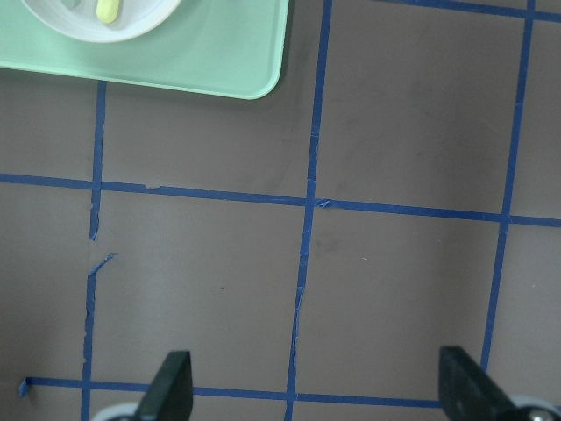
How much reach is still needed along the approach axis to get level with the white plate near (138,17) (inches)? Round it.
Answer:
About 12 in along the axis.
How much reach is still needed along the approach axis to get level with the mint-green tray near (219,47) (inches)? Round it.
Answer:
About 12 in along the axis.
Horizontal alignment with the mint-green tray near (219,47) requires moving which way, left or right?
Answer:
Left!
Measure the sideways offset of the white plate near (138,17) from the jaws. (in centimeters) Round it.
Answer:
Something like 17 cm to the left.
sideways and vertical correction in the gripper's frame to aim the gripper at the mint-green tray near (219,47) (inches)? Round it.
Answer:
Shift 3 in to the left and 8 in up.
